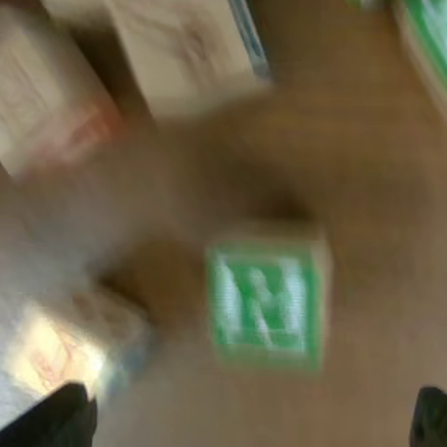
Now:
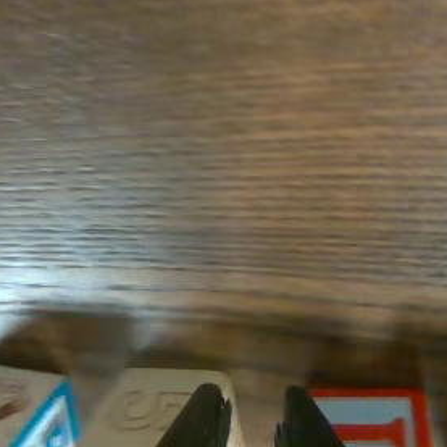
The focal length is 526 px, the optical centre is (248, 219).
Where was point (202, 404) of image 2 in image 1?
on the gripper
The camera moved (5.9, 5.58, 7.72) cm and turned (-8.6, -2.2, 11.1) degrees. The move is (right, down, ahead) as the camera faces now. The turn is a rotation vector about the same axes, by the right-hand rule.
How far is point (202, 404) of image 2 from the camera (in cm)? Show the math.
In image 1: it moves with the camera, so can't triangulate
Estimated depth ≈ 8.3 cm
